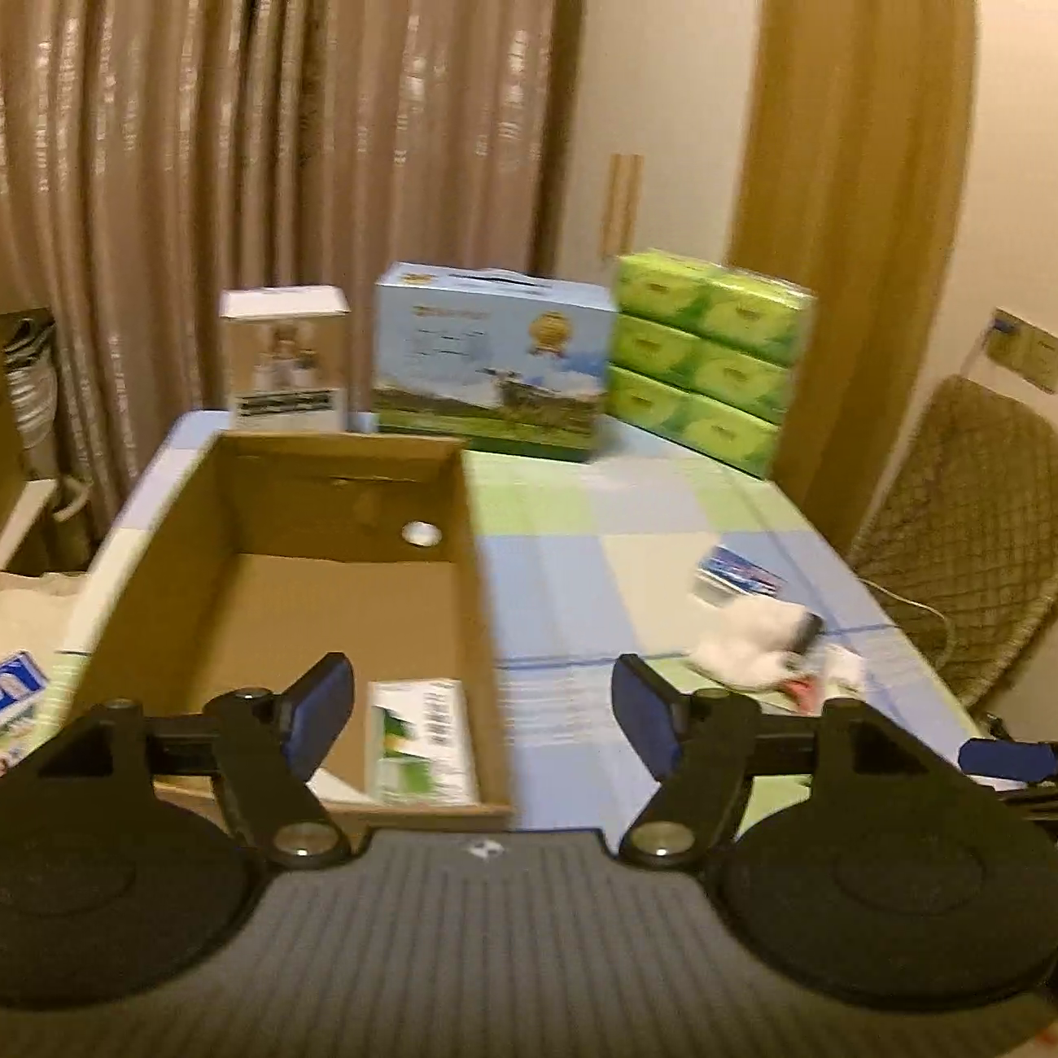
**Does the carton located at (494, 358) measure less than 10 cm in width? Reply YES or NO.**
NO.

**Someone wants to drag the cardboard box located at (277, 560) to the carton located at (494, 358). Do they drag it right or left in the picture?**
right

**Given the cardboard box located at (277, 560), is the carton located at (494, 358) down or up from it in the picture?**
up

